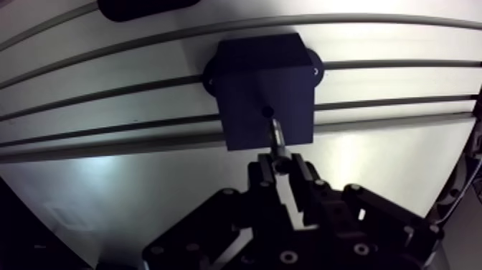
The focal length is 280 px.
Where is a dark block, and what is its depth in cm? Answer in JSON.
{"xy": [251, 71], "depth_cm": 19.1}
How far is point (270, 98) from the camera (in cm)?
20.3
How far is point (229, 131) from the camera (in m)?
0.225
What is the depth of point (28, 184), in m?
0.398
